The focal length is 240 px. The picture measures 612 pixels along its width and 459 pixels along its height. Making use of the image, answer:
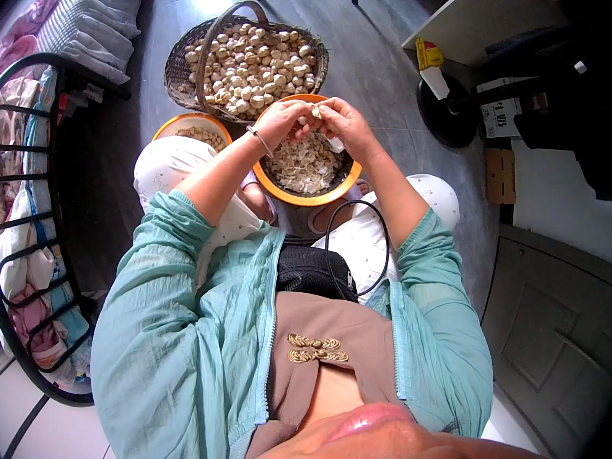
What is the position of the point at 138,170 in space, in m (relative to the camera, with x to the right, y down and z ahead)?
(-0.283, -0.105, 0.319)

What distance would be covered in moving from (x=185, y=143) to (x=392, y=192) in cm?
36.6

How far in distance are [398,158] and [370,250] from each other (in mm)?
563

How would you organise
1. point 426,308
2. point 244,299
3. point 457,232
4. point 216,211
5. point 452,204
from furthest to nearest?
point 457,232 → point 452,204 → point 216,211 → point 426,308 → point 244,299

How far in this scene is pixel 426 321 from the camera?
241 millimetres

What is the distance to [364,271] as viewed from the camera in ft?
1.454

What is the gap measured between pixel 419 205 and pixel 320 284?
20.8 centimetres

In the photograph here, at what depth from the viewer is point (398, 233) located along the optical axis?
0.377 metres

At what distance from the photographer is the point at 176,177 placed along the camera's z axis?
335mm

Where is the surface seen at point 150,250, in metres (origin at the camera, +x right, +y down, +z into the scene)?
(-0.183, 0.024, 0.235)

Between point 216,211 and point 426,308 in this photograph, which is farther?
point 216,211

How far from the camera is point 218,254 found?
38.1 cm

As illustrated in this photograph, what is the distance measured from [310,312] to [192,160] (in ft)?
1.013

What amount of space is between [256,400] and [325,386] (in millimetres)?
85

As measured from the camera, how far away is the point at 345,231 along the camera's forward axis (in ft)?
1.580

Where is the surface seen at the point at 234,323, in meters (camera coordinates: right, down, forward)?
(-0.061, 0.082, 0.186)

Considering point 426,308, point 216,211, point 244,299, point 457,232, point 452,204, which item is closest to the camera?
point 244,299

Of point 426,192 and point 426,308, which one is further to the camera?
point 426,192

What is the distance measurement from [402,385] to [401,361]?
0.093ft

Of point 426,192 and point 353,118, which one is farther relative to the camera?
point 426,192

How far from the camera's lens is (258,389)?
0.461ft

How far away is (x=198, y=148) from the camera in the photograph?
38.1 cm

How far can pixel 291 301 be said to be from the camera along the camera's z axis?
0.282 metres
